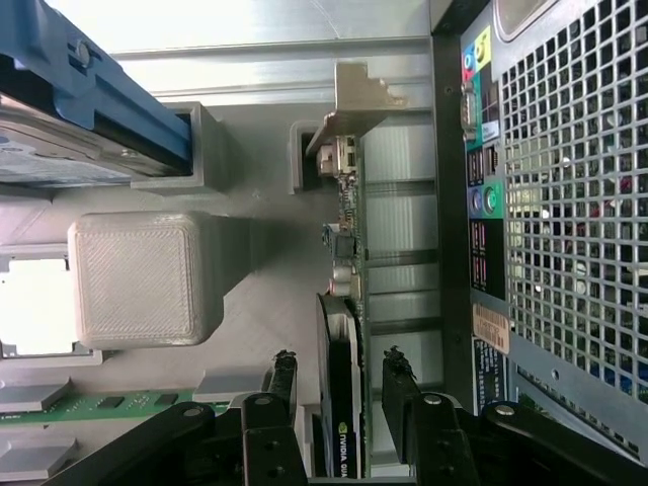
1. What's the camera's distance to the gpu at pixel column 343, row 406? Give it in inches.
About 5.9 inches
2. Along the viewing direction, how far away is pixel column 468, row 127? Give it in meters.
About 0.197 meters
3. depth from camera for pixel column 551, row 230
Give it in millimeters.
About 140 millimeters
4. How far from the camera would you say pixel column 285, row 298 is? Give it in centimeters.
About 22.4 centimeters
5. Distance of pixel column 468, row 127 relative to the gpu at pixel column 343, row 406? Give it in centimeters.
About 14.4 centimeters
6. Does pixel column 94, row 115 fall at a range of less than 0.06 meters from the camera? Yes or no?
No
